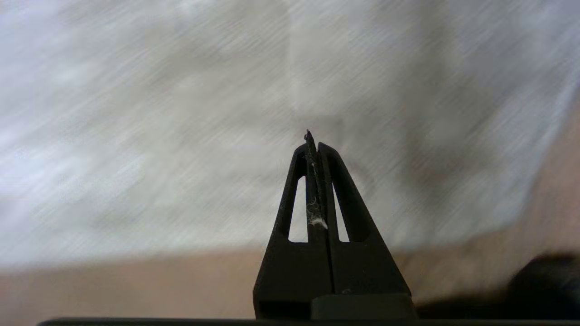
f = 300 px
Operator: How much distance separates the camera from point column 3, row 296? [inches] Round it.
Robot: 15 inches
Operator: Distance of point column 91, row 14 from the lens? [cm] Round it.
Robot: 16 centimeters
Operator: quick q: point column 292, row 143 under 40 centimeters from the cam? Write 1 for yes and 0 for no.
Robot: 1
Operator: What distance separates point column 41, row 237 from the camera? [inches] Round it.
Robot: 12 inches
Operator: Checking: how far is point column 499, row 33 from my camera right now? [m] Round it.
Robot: 0.16 meters
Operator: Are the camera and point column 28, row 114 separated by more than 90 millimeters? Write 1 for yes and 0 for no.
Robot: 1
